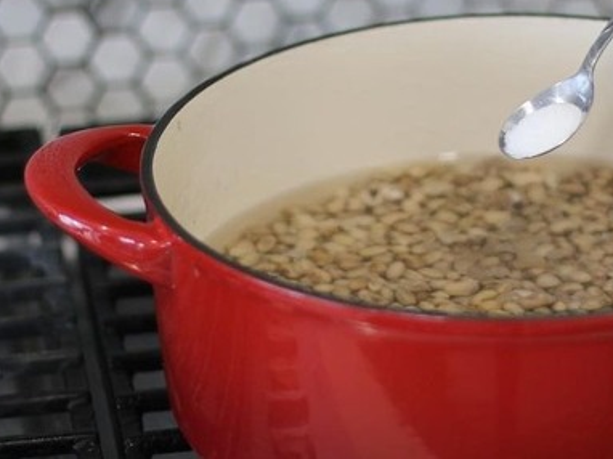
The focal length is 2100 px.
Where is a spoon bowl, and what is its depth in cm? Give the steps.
Pixel: (548, 117)
Edges: (503, 153), (591, 82)
Size in the image = √((591 - 503)² + (153 - 82)²) = 113 px
Actual size ≈ 4.1 cm
Distance from the camera = focal length × actual size / size in the image = 2100 × 4.1 / 113 = 76.2 cm
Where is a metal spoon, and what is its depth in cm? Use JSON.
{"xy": [578, 87], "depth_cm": 75.3}
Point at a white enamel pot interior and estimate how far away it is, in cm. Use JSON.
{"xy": [472, 100], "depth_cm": 80.2}
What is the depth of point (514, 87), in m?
0.795
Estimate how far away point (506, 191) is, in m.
0.798
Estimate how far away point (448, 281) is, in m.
0.720
